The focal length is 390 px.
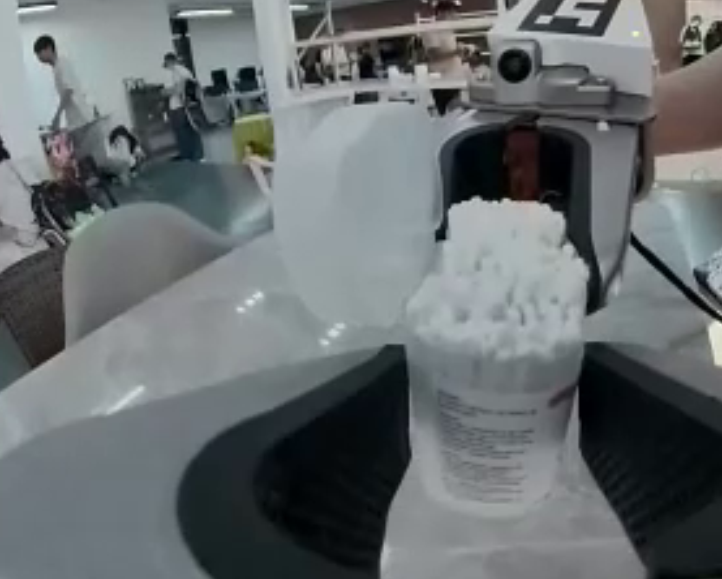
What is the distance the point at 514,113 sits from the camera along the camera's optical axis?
172 mm

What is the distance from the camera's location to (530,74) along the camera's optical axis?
160 mm

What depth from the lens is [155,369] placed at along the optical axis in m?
0.473

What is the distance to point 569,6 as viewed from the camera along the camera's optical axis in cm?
16.4

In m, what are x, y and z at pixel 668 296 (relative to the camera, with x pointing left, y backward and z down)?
(-0.328, -0.357, 0.030)

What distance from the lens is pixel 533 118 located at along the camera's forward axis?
0.169 m

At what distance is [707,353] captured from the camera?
0.284 meters

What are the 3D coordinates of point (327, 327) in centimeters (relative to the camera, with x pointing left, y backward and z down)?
(3.8, -47.9, 4.3)

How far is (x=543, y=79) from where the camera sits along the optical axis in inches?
6.24

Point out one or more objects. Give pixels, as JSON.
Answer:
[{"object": "open lid", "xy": [350, 220]}]

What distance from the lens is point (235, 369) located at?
0.452m
